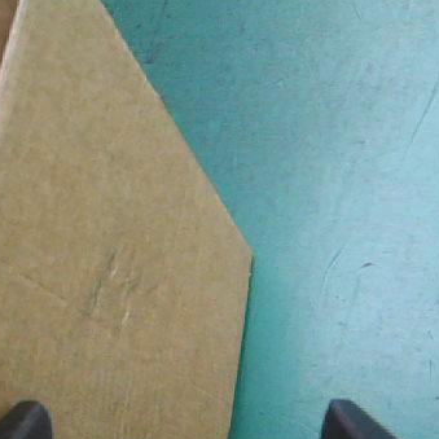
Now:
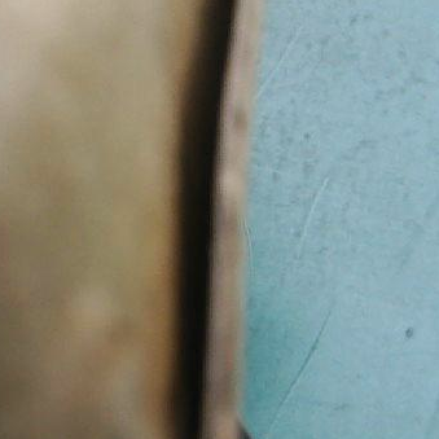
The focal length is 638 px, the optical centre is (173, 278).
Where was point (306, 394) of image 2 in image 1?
[435, 129]
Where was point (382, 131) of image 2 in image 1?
out of view
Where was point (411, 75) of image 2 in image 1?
out of view
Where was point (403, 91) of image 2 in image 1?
out of view
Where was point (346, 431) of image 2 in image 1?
out of view
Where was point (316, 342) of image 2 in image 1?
out of view
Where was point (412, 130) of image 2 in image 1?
out of view
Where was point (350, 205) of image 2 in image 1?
out of view
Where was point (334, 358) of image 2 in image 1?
out of view
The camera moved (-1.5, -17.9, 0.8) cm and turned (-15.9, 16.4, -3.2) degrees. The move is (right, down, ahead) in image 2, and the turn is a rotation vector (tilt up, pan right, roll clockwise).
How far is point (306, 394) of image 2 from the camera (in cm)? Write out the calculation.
Same point in image 1: (435, 129)
Lens distortion: small
Without the rotation = (435, 129) rotated by (15.9, -16.4, 3.2) degrees = (267, -46)
Parallax in y = -46 - 394 = -440 px
Pixels from centre = -46 - 278 = -324 px
Depth = (focal length * move down - pixels from centre * move ahead) / parallax = (638 * (-17.9) - (-324) * 0.8) / (-440) = (-11420.2 - (-259.2)) / (-440) = -11161 / (-440) = 25.4 cm
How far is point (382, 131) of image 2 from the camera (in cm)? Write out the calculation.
Same point in image 1: out of view, so can't triangulate
Depth ~ 25.5 cm
